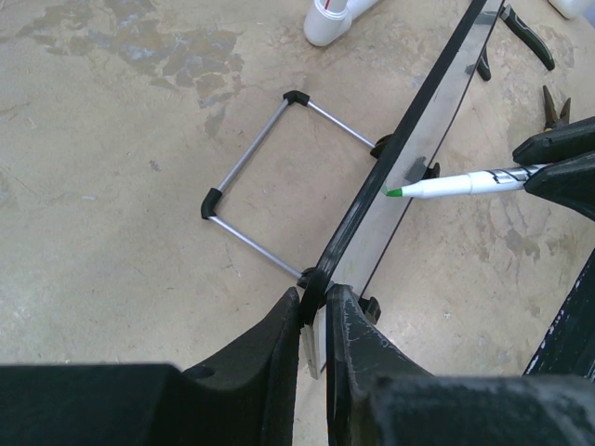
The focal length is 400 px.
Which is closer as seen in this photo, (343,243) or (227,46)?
(343,243)

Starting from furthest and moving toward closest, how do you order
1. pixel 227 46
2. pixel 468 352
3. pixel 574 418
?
pixel 227 46 > pixel 468 352 > pixel 574 418

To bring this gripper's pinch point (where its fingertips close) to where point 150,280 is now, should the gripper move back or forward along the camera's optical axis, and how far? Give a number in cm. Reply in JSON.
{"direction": "forward", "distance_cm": 16.4}

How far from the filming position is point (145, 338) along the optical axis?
0.981 feet

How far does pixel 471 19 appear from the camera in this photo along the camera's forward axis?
169mm

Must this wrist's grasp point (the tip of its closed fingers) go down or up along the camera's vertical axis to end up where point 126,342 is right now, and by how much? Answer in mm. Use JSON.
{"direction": "down", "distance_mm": 59}

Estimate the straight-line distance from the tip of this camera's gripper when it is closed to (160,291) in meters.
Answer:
0.198

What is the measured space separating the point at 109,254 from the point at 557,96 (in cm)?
54.5

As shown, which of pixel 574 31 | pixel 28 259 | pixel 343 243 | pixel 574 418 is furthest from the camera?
pixel 574 31

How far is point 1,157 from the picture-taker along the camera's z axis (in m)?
0.314

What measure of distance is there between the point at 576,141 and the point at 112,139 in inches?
12.68

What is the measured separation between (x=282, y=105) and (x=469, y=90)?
23.0 centimetres

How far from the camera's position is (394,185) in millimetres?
154

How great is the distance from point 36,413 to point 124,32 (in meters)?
0.402

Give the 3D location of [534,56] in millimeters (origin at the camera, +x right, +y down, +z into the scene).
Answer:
(315, -223, 499)

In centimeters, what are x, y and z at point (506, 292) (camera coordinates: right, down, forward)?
(21.2, 7.0, 38.3)

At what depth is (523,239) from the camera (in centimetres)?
40.7

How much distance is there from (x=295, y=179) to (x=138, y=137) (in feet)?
0.438

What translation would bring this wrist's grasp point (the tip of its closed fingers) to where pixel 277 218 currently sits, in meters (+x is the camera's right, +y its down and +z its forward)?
(-0.025, -0.029, 0.201)

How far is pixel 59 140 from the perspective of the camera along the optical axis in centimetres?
32.7

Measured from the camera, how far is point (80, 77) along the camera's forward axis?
0.346m

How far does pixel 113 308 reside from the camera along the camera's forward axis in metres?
0.301

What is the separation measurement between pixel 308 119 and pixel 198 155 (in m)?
0.109

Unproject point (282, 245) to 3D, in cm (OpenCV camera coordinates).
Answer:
(-1.2, 1.9, 34.3)

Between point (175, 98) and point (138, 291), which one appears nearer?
point (138, 291)

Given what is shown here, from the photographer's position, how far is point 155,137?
0.345 meters

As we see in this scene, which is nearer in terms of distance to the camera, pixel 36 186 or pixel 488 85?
pixel 36 186
